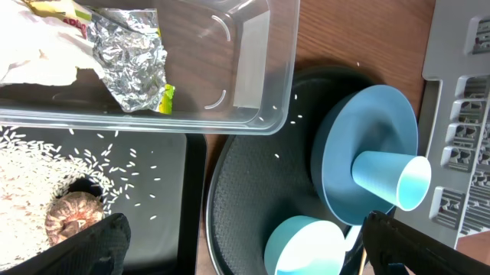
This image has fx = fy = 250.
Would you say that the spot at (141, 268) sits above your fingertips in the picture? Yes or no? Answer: No.
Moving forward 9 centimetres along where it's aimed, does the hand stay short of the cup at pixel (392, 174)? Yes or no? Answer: Yes.
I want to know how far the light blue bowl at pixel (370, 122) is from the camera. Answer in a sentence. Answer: It's 39.5 centimetres away.
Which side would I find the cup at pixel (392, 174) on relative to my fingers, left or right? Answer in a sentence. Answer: I'd say right.
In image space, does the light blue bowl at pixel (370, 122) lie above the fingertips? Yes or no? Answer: Yes.
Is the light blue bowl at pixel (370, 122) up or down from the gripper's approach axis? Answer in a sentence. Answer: Move the gripper down.
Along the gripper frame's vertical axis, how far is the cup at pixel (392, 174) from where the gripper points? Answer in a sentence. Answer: It's 11.4 centimetres down in the gripper's frame.
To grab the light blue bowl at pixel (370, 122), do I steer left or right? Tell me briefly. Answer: Looks like right.
